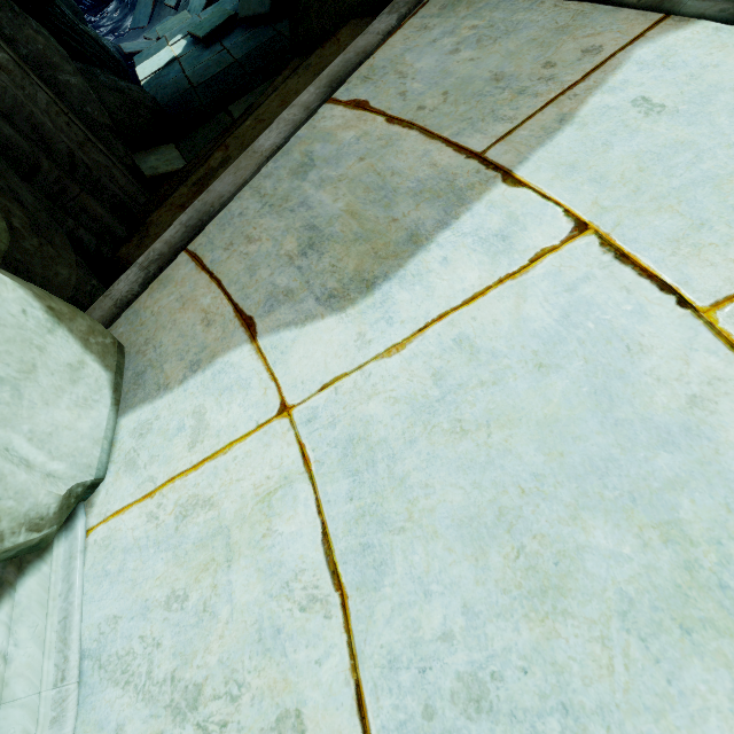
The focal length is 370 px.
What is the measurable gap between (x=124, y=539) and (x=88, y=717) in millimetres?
538

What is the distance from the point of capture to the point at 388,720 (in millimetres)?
988

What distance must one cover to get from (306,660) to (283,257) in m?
1.71

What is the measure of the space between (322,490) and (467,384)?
25.5 inches

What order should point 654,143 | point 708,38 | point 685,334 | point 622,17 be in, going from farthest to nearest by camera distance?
point 622,17
point 708,38
point 654,143
point 685,334

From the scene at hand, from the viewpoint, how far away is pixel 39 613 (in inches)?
53.5

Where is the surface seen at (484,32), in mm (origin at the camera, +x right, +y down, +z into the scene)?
(748, -2126, 2334)

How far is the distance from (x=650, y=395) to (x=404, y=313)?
90 centimetres

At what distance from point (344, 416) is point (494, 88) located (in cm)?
202

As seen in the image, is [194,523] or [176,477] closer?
[194,523]

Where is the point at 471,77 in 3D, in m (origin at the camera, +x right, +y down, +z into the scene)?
(0.62, -1.71, 2.16)

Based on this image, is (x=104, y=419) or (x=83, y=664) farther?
(x=104, y=419)

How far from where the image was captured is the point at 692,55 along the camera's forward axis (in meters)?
1.72

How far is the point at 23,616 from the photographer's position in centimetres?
134

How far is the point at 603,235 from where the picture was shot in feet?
4.74

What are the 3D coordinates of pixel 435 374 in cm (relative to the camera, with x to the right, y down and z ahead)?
(26, 3, 139)

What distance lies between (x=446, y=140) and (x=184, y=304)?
1.68 metres

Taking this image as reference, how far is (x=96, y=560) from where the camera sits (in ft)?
4.83

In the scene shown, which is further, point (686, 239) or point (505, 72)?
point (505, 72)

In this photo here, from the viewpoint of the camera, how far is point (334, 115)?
2.43m

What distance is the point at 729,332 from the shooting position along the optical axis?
116cm

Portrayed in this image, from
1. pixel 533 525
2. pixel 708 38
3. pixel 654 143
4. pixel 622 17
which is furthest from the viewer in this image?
pixel 622 17

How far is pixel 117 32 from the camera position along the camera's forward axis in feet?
31.7
